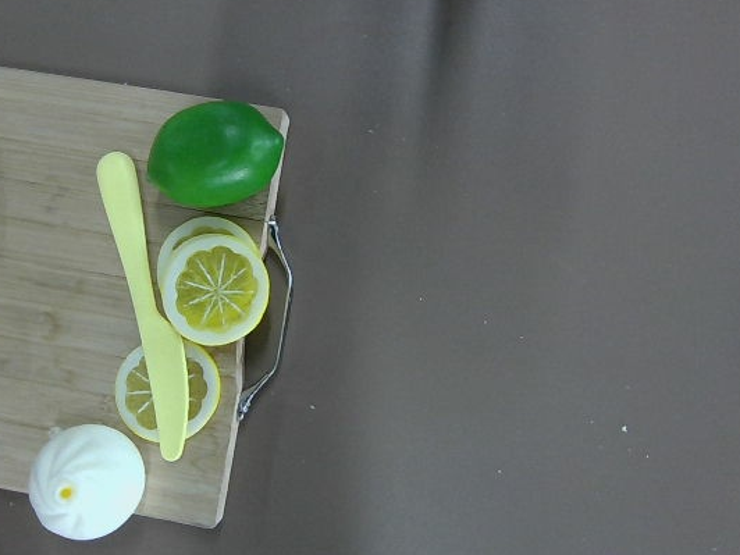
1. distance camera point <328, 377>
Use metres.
0.372 metres.
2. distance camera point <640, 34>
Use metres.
0.374 metres.
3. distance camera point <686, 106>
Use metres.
0.372 metres.
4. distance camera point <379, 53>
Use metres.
0.378 metres.
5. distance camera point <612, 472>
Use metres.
0.367 metres.
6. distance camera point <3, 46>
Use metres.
0.385 metres.
